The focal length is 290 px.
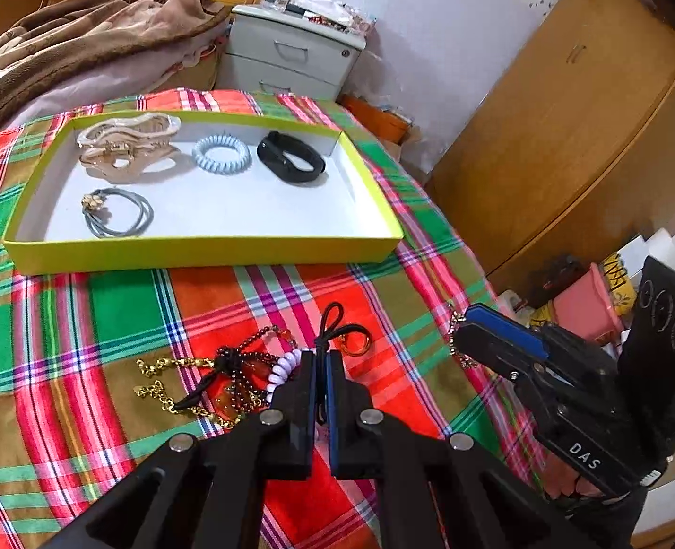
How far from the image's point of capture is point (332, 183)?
27.3 cm

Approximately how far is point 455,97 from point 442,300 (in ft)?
4.18

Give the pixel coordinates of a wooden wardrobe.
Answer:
[559,124]

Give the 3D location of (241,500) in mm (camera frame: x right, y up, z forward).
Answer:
(-20, -49, 47)

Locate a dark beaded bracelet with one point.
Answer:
[244, 379]

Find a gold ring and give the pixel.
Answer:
(354,344)

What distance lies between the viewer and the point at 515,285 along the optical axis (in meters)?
0.82

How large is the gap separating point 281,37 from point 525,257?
947 mm

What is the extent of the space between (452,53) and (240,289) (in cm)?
136.4

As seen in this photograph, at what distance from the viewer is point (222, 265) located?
0.566 ft

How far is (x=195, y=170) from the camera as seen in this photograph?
8.21 inches

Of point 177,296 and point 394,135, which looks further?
point 394,135

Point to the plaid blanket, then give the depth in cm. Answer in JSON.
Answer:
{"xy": [87, 318], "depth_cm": 11.8}

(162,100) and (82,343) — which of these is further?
(162,100)

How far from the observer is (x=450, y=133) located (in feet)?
4.05

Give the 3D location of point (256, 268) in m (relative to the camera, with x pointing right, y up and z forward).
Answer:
(-0.053, 0.004, 0.187)

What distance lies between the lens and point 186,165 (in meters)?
0.21

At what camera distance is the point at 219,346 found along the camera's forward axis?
0.15 meters

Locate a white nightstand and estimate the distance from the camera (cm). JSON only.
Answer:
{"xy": [291, 63], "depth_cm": 68.6}

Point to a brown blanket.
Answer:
[64,39]

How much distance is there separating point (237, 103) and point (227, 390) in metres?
0.31

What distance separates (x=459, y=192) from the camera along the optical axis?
1.11 m

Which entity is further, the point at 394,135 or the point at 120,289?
the point at 394,135
